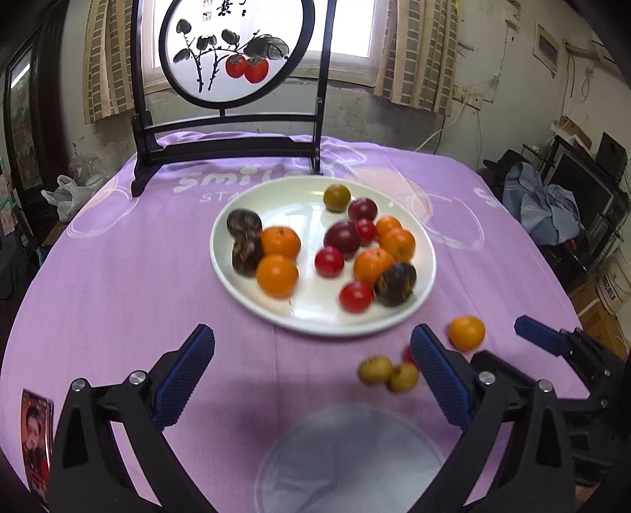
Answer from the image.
Seen from the camera, does the yellow-green fruit at 375,371 have to move closer or farther to get over to the white plate at 286,202?
Options: closer | farther
farther
Is the orange fruit at 277,271 narrow enough to fit between the fingers when they open to 2 centimeters?
Options: Yes | No
No
When the orange fruit at 277,271 is moved to the yellow-green fruit at 375,371, does it go right or left in the photo?
Options: left | right
right
In the wrist camera image, which vertical direction is the white plate at 286,202 from the yellow-green fruit at 375,371? Reply with down or up.
Options: down | up
up
I need to know whether the red tomato at 355,296 is narrow enough for fingers that open to 1.8 centimeters. Is it?
Options: No | Yes
No
